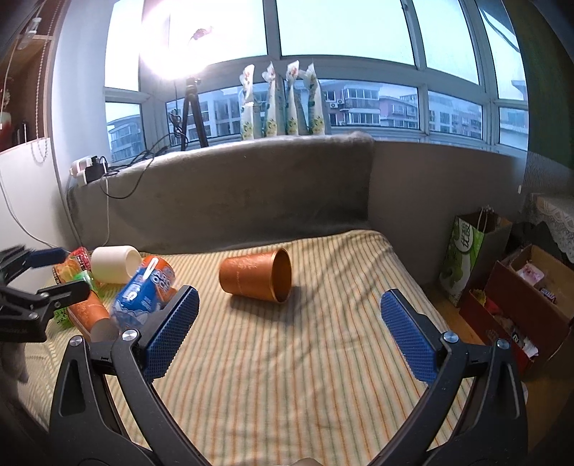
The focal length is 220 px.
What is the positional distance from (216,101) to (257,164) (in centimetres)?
93.1

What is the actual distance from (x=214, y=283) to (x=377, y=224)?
0.37 meters

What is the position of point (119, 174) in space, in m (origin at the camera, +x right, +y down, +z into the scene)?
(-0.404, -0.126, 0.406)

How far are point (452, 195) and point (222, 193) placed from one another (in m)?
0.56

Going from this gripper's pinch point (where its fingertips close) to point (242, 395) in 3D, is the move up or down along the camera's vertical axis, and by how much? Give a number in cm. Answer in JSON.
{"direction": "down", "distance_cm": 12.3}

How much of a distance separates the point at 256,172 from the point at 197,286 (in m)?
0.24

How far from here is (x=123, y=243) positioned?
0.46 meters

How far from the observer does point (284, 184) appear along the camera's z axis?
1.426 feet

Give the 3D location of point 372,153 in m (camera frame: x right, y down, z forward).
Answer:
(0.173, -0.149, 0.411)

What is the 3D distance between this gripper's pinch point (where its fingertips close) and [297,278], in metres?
0.20

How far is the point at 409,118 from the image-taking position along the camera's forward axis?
3.603 feet

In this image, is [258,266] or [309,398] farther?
[258,266]

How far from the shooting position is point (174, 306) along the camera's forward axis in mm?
85

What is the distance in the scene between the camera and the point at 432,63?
890mm

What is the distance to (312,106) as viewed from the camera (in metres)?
0.53

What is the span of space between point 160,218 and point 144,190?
77mm

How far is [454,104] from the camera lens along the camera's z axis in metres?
1.00

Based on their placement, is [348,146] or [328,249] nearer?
[328,249]

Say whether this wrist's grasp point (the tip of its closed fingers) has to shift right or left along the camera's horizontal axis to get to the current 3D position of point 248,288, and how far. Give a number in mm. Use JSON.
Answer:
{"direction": "left", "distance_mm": 50}

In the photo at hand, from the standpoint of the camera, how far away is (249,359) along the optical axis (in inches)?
7.98

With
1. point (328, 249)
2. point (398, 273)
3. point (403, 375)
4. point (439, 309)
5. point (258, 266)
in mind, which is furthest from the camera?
point (439, 309)

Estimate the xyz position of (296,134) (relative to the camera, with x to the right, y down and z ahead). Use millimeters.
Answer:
(22, -246, 556)

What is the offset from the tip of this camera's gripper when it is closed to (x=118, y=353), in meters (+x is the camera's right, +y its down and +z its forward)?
(-0.059, 0.007, -0.080)

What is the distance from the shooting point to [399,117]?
1101 millimetres

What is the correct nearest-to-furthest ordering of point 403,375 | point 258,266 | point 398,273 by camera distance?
1. point 403,375
2. point 258,266
3. point 398,273

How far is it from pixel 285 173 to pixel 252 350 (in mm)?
323

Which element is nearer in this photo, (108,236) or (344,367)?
(344,367)
